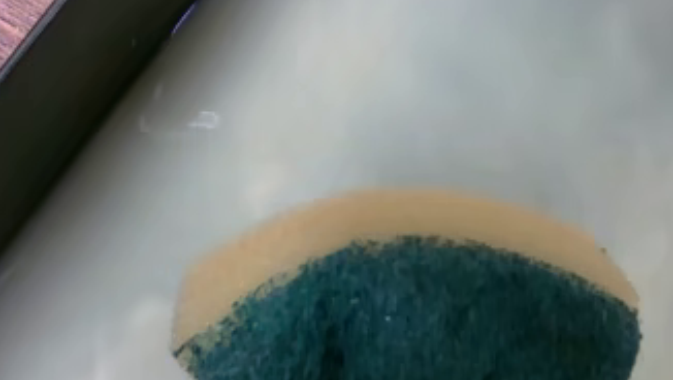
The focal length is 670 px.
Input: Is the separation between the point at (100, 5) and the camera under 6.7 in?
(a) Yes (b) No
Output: a
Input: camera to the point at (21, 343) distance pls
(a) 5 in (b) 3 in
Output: a
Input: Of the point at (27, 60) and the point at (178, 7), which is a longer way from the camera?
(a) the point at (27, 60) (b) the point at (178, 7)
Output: b
